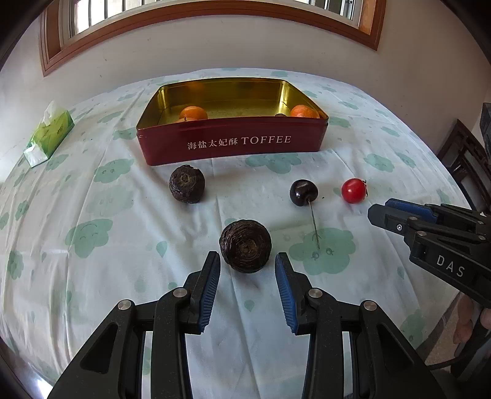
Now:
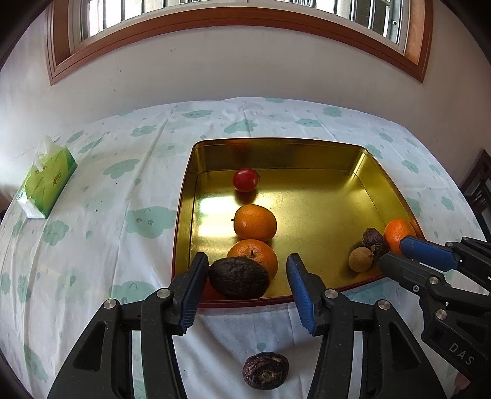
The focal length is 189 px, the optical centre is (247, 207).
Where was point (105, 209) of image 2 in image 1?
[98, 136]
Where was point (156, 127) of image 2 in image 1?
[136, 93]
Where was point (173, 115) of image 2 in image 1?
[149, 86]
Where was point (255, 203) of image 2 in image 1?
hidden
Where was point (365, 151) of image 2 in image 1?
[285, 82]
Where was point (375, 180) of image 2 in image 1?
[293, 98]
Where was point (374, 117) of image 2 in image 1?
[322, 78]
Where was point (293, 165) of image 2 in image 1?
[230, 97]
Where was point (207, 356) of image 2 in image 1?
[152, 187]
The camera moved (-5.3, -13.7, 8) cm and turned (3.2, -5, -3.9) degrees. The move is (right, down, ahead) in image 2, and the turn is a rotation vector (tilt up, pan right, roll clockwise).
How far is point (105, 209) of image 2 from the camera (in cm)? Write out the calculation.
Same point in image 1: (98, 136)
Lens distortion: too large to triangulate
Depth ≈ 20.0 cm
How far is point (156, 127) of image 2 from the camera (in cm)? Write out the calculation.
Same point in image 1: (136, 93)
Lens distortion: too large to triangulate
Depth ≈ 33.5 cm
